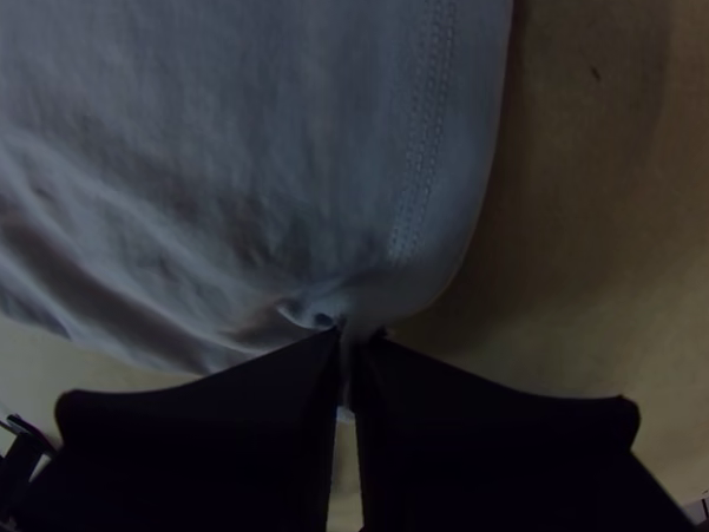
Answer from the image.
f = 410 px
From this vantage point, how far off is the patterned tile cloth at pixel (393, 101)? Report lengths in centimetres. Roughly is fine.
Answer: No patterned tile cloth in this image.
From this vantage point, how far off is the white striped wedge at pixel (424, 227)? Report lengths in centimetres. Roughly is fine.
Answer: Not in frame.
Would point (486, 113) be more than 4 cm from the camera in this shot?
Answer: Yes.
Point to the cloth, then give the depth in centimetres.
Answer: (256, 165), 8 cm
